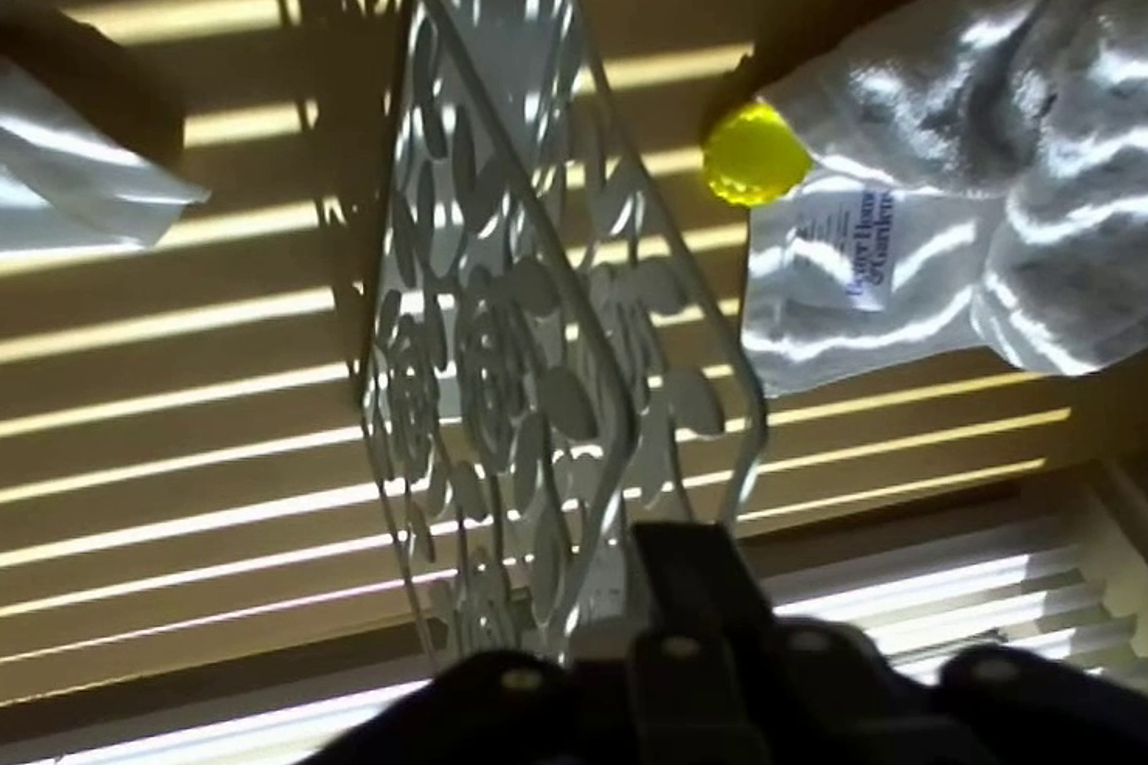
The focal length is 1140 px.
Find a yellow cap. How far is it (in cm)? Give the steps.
Location: (754, 154)
Opposite edges: (712, 192), (788, 127)
Apparent span = √((788 - 712)² + (192 - 127)²) = 100 px
Actual span ≈ 2.8 cm
Depth = focal length × actual span / apparent span = 1140 × 2.8 / 100 = 31.9 cm
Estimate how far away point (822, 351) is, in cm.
39.8
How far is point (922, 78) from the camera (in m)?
0.309
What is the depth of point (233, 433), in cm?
38.0
